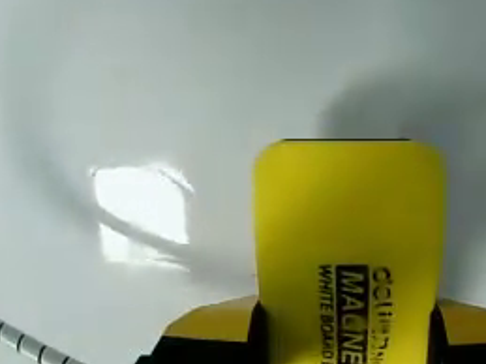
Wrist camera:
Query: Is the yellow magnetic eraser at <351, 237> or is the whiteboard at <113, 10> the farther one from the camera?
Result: whiteboard
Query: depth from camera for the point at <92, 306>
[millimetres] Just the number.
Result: 189
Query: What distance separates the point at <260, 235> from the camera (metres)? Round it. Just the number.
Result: 0.10
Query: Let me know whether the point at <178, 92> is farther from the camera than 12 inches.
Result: No
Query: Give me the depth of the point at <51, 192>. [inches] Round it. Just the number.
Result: 7
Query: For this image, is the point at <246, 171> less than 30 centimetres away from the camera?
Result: Yes
